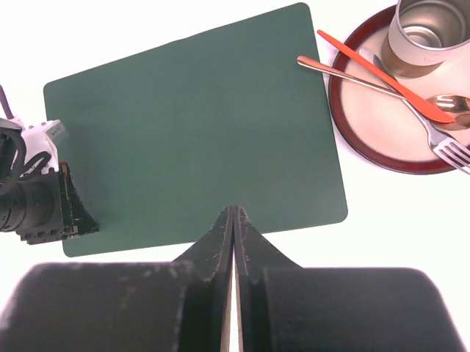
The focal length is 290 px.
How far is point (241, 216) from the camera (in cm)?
12.9
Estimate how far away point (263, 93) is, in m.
0.39
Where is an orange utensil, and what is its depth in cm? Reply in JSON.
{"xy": [382, 73], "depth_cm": 33.5}
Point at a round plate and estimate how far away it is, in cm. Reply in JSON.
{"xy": [371, 135], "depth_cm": 35.0}
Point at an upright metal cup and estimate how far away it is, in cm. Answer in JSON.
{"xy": [425, 33], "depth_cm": 33.8}
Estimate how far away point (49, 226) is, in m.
0.35
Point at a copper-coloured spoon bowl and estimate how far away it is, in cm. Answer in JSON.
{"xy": [447, 103], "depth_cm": 32.3}
